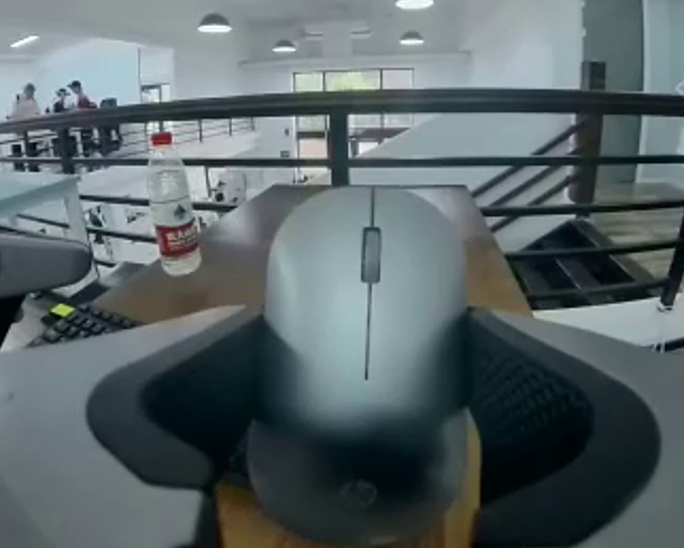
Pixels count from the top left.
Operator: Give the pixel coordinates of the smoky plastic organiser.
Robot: smoky plastic organiser not found
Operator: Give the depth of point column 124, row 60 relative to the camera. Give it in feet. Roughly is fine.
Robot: 15
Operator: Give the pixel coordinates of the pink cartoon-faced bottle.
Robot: pink cartoon-faced bottle not found
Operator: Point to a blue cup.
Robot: not in frame
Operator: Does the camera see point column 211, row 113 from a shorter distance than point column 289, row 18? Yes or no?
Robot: yes
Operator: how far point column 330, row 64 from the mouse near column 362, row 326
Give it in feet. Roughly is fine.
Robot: 22
